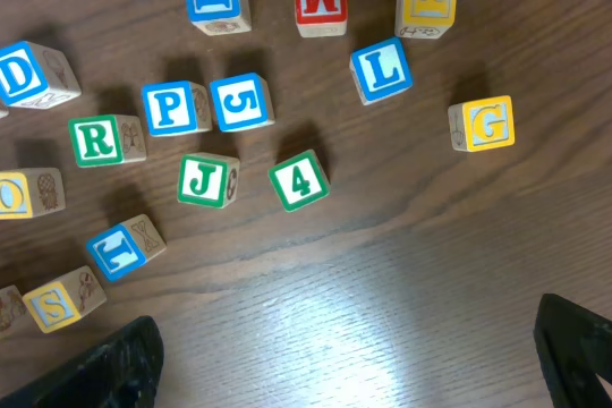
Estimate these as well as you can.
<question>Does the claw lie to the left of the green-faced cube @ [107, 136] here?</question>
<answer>nope</answer>
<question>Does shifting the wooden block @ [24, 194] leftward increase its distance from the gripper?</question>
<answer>yep</answer>
